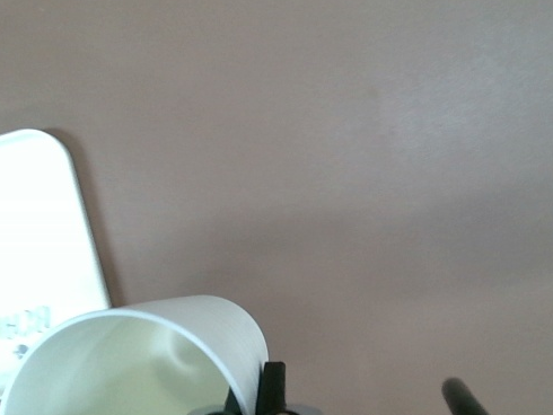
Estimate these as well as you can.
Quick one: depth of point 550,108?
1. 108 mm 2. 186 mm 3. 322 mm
3. 322 mm
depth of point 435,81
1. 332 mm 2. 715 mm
1. 332 mm
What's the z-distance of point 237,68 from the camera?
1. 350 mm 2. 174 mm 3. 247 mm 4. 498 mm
1. 350 mm
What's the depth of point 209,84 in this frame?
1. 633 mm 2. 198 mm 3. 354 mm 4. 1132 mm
3. 354 mm
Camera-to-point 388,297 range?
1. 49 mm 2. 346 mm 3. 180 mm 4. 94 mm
2. 346 mm
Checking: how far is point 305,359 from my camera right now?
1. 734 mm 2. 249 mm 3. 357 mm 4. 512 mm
3. 357 mm
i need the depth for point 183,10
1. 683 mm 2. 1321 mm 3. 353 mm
3. 353 mm
